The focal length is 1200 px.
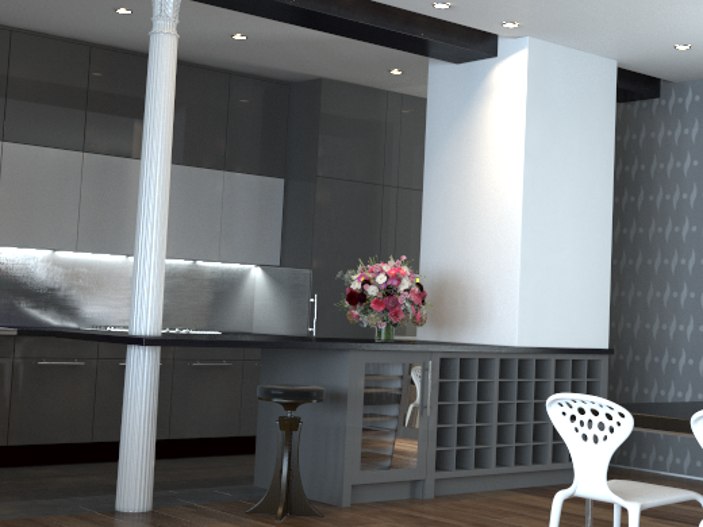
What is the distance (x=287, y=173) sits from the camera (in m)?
9.93

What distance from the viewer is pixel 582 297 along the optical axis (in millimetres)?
8196

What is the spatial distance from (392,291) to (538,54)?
6.38 ft

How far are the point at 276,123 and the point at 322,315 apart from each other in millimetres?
1627

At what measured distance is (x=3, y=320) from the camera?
29.0 feet

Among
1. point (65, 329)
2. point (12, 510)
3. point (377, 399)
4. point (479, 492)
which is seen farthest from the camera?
point (65, 329)

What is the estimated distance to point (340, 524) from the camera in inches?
250

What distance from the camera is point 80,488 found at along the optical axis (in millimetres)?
7299

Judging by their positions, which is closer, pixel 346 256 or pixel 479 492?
pixel 479 492

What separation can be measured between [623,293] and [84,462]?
424 centimetres

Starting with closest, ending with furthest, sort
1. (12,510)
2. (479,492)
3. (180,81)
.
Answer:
1. (12,510)
2. (479,492)
3. (180,81)

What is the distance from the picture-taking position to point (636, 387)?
9246 mm

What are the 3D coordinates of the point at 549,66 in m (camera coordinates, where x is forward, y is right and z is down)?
(8.00, 1.34, -1.33)

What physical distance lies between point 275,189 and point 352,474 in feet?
11.3

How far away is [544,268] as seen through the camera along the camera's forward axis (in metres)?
7.96

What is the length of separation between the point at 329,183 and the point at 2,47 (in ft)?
8.87

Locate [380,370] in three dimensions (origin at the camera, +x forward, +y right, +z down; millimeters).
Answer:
(7130, 175, 634)

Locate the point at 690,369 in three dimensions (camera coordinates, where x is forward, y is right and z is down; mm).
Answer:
(8861, 2531, 794)

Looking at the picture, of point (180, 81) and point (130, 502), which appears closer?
point (130, 502)

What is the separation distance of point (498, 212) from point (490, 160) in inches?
14.7

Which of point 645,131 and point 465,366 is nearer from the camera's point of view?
point 465,366

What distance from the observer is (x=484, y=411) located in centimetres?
778

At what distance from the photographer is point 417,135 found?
10270 mm
